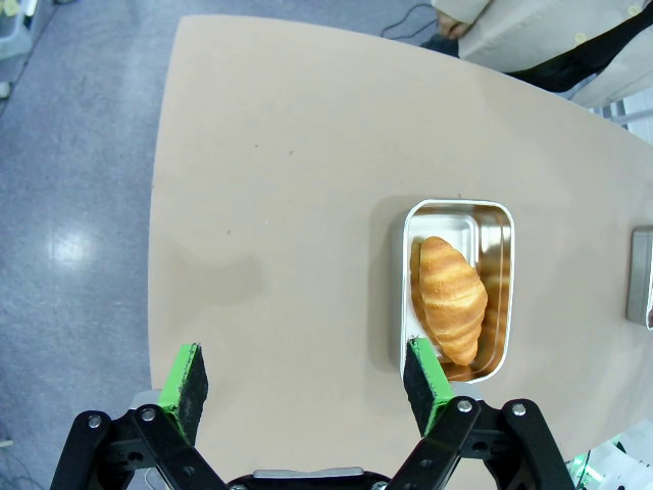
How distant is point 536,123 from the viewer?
0.410 metres

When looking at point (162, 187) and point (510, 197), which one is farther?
point (510, 197)

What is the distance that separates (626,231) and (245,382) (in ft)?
2.017

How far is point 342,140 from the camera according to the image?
0.357 metres

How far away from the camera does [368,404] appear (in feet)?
1.270

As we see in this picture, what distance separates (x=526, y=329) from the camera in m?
0.429

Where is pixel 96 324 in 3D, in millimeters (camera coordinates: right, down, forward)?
(-782, 251, 1077)

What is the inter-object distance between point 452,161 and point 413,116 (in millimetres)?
66

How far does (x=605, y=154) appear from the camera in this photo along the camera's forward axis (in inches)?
17.58

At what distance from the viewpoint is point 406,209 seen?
1.238ft

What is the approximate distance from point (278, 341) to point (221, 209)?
0.457 ft

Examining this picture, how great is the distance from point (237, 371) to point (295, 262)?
124 millimetres

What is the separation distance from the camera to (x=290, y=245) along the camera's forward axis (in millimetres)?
354

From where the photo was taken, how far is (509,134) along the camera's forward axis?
0.401 m

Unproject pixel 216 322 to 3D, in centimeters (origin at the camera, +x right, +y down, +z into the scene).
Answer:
(-10.6, 6.9, 34.4)

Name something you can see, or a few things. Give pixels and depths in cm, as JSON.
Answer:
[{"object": "container", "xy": [458, 206], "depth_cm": 36.9}]

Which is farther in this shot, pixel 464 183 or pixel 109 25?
pixel 109 25

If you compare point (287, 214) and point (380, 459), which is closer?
point (287, 214)
